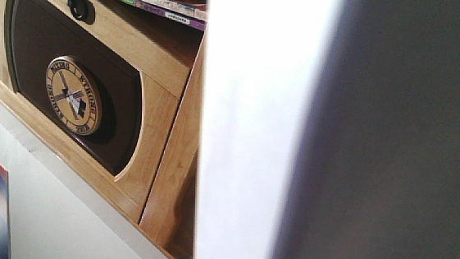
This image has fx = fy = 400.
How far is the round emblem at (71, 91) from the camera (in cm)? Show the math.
True span ≈ 15.7 cm
Edges: (55, 58), (92, 132)
Span in pixels = √((92 − 55)² + (132 − 58)²) = 83 px
Distance = focal length × true span ÷ span in pixels = 400 × 15.7 ÷ 83 = 75.7 cm
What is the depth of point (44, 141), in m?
0.956
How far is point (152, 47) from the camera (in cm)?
62.0
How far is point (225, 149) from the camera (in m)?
0.062
